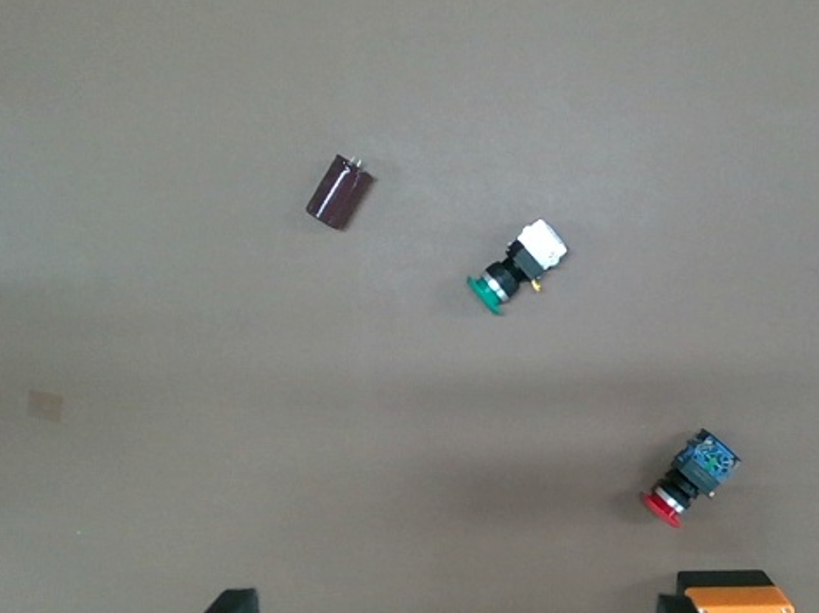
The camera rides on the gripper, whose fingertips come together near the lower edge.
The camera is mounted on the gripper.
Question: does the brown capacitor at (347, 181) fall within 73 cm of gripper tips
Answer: yes

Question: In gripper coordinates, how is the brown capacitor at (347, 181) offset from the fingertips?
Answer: left: 10.9 cm, up: 15.7 cm, forward: 37.6 cm

